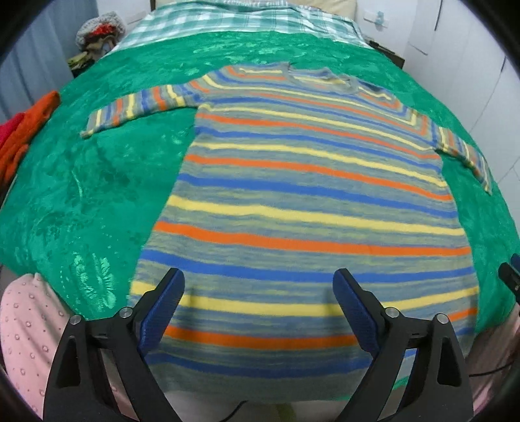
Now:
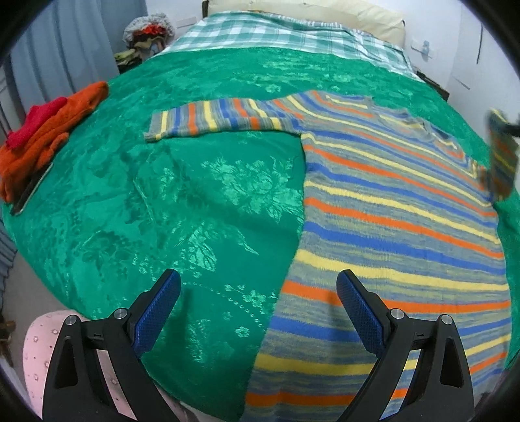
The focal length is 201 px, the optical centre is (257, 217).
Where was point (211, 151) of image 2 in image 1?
[125, 135]
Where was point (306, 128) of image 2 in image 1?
[206, 99]
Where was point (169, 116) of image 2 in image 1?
[102, 114]
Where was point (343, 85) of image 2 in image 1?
[265, 57]
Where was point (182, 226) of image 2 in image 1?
[98, 195]
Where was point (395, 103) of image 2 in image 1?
[321, 65]
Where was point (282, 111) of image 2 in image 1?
[193, 90]
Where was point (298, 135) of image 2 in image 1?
[197, 107]
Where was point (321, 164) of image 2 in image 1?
[208, 126]
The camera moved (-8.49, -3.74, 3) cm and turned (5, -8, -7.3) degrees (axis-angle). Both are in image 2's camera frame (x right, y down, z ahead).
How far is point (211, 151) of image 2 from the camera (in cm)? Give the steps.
In image 1: (125, 135)
Lens distortion: too large to triangulate
Estimated depth ~ 23.1 cm
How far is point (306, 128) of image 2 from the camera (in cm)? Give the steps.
In image 1: (206, 99)
Lens distortion: too large to triangulate
Estimated depth ~ 25.3 cm
